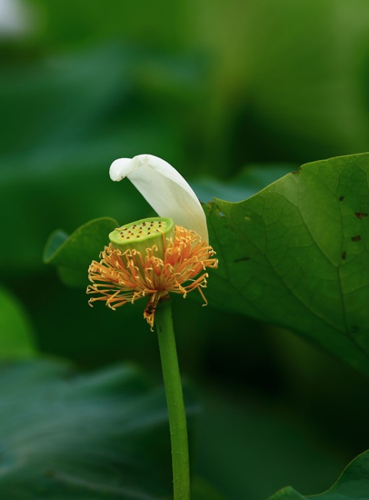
Q: Tell me the actual length of the green seed pod.
A: It comes to about 1.5 in.
Q: The green seed pod near column 143, row 235 to the white lotus petal near column 163, row 190, how far?
A: Around 2.0 in, point to point.
Q: Range to the white lotus petal near column 163, row 190?
A: Close to 25.9 in.
